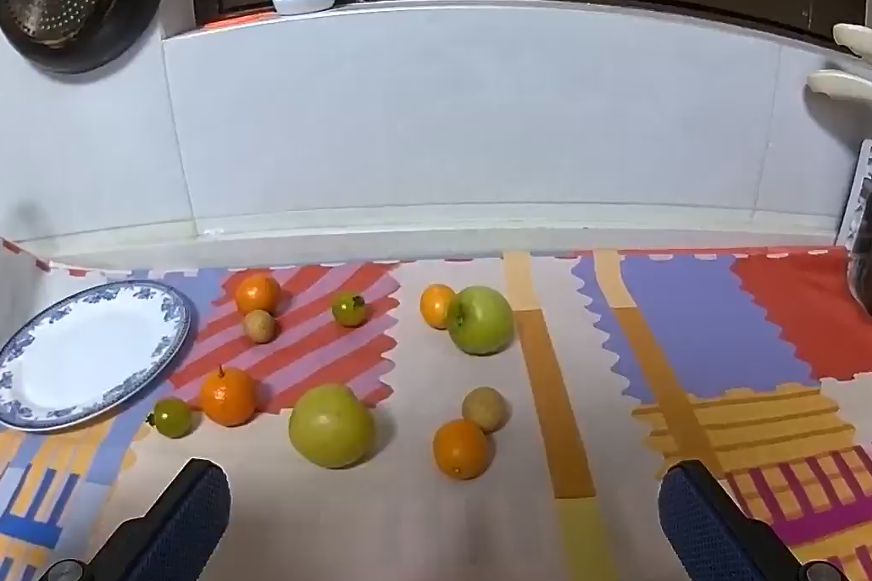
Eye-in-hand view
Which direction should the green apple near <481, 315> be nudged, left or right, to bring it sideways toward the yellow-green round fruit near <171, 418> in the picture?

left

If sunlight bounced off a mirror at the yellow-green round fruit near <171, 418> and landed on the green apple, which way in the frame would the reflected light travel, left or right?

right

